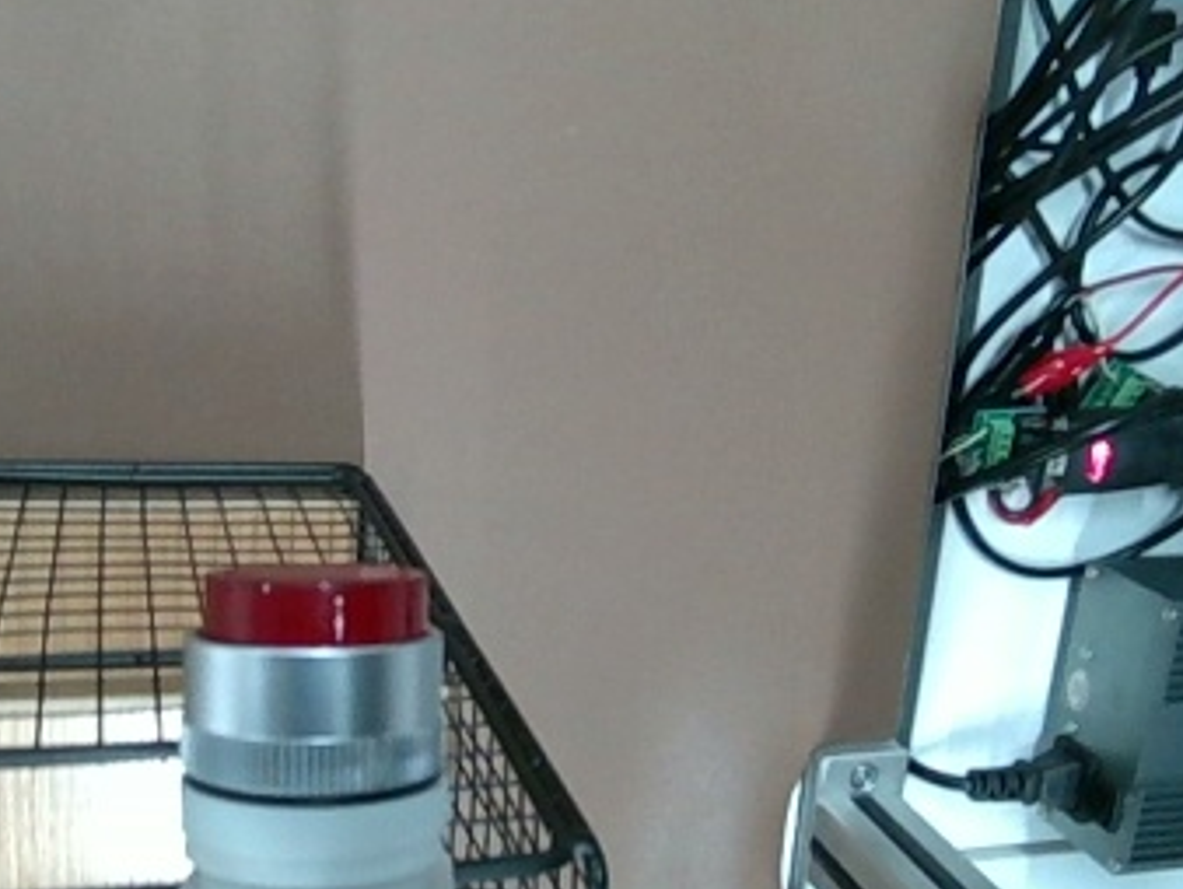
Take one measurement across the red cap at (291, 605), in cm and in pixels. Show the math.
Physical size ≈ 2.3 cm
Opposite edges: (204, 605), (428, 605)
Size in pixels = 428 - 204 = 224 px
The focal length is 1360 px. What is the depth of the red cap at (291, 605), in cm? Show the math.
Depth = focal length * physical size / size in pixels = 1360 * 2.3 / 224 = 14.0 cm
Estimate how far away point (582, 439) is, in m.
0.493
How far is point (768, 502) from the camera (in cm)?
51.6
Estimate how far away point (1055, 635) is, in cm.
57.3
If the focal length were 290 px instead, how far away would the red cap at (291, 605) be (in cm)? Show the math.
Depth = focal length * physical size / size in pixels = 290 * 2.3 / 224 = 3.0 cm
